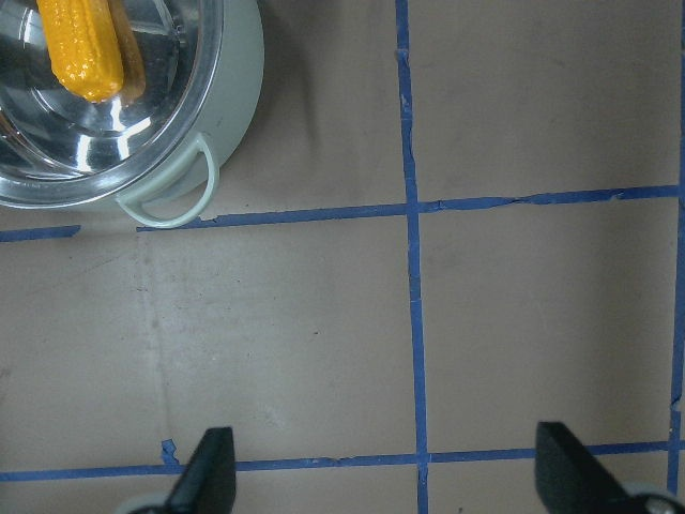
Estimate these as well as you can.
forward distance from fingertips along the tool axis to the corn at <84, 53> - 19.6 centimetres.
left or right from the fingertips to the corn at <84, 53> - Left.
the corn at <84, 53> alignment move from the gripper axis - Left by 19.2 centimetres; up by 18.1 centimetres.
